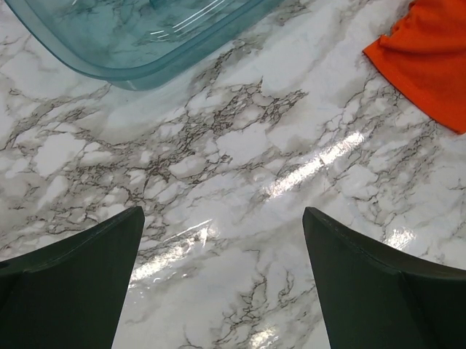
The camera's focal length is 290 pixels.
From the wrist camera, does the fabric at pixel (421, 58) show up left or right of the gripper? right
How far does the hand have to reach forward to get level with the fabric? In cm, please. approximately 24.2 cm
